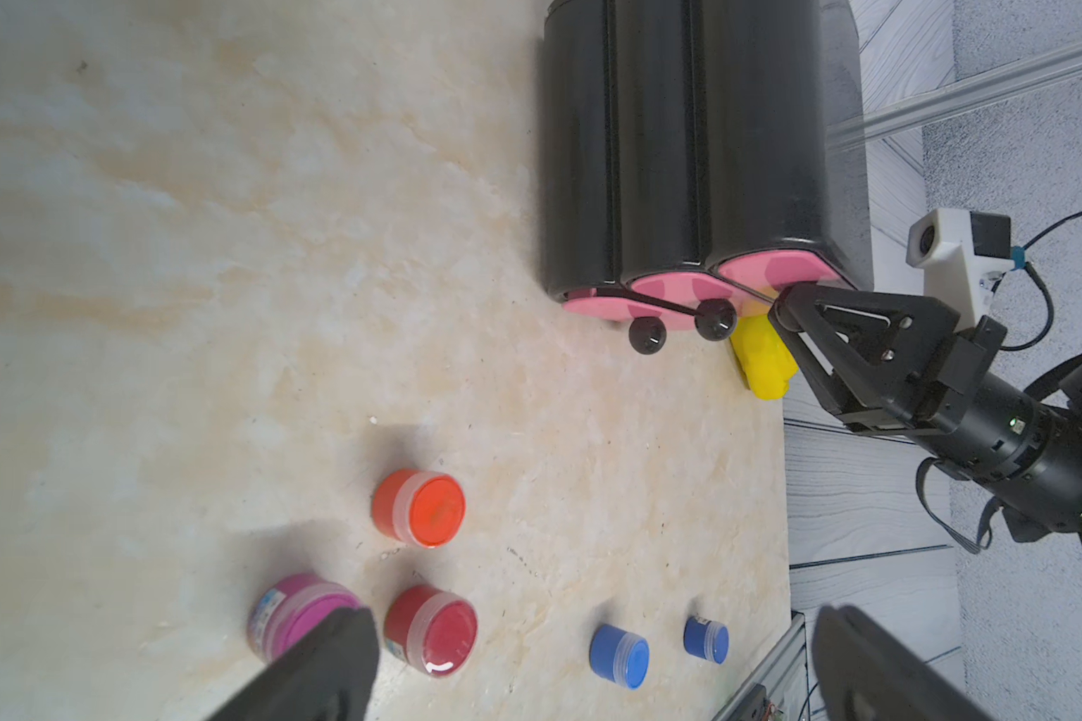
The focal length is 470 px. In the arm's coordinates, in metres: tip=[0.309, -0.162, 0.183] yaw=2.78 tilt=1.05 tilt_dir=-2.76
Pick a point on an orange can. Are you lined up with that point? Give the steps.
Orange can: at (417, 500)
Going straight down, the gripper lands at: (264, 520)
Offset right in the image ≈ 0.049 m
Offset up in the image ≈ 0.005 m
Image right, in the arm's axes = (cos(yaw), sin(yaw)) = (cos(2.78), sin(2.78)) = (-0.935, 0.354)
Image up, in the arm's axes = (-sin(yaw), cos(yaw)) = (-0.354, -0.935)
Move = offset right × image right + offset up × image up = 0.049 × (-0.935, 0.354) + 0.005 × (-0.354, -0.935) = (-0.048, 0.013) m
Target = tip + move = (0.309, -0.162) + (-0.048, 0.013) = (0.261, -0.149) m
Length of the move = √((-0.048)² + 0.013²) = 0.050 m
Lined up (within 0.02 m)? 0.050 ≥ 0.02, so no
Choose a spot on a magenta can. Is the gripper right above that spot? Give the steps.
Magenta can: at (304, 597)
Going straight down, the gripper lands at: (264, 520)
Offset right in the image ≈ 0.009 m
Offset up in the image ≈ -0.026 m
Image right, in the arm's axes = (cos(yaw), sin(yaw)) = (cos(2.78), sin(2.78)) = (-0.935, 0.354)
Image up, in the arm's axes = (-sin(yaw), cos(yaw)) = (-0.354, -0.935)
Move = offset right × image right + offset up × image up = 0.009 × (-0.935, 0.354) + (-0.026) × (-0.354, -0.935) = (0.001, 0.027) m
Target = tip + move = (0.309, -0.162) + (0.001, 0.027) = (0.310, -0.135) m
Length of the move = √(0.001² + 0.027²) = 0.027 m
Lined up (within 0.02 m)? 0.027 ≥ 0.02, so no
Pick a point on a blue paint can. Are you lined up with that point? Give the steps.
Blue paint can: at (618, 650)
Going straight down, the gripper lands at: (264, 520)
Offset right in the image ≈ 0.228 m
Offset up in the image ≈ -0.114 m
Image right, in the arm's axes = (cos(yaw), sin(yaw)) = (cos(2.78), sin(2.78)) = (-0.935, 0.354)
Image up, in the arm's axes = (-sin(yaw), cos(yaw)) = (-0.354, -0.935)
Move = offset right × image right + offset up × image up = 0.228 × (-0.935, 0.354) + (-0.114) × (-0.354, -0.935) = (-0.173, 0.187) m
Target = tip + move = (0.309, -0.162) + (-0.173, 0.187) = (0.136, 0.025) m
Length of the move = √((-0.173)² + 0.187²) = 0.255 m
Lined up (within 0.02 m)? 0.255 ≥ 0.02, so no
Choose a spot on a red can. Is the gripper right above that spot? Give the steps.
Red can: at (431, 627)
Going straight down, the gripper lands at: (264, 520)
Offset right in the image ≈ 0.061 m
Offset up in the image ≈ -0.049 m
Image right, in the arm's axes = (cos(yaw), sin(yaw)) = (cos(2.78), sin(2.78)) = (-0.935, 0.354)
Image up, in the arm's axes = (-sin(yaw), cos(yaw)) = (-0.354, -0.935)
Move = offset right × image right + offset up × image up = 0.061 × (-0.935, 0.354) + (-0.049) × (-0.354, -0.935) = (-0.040, 0.067) m
Target = tip + move = (0.309, -0.162) + (-0.040, 0.067) = (0.269, -0.095) m
Length of the move = √((-0.040)² + 0.067²) = 0.078 m
Lined up (within 0.02 m)? 0.078 ≥ 0.02, so no
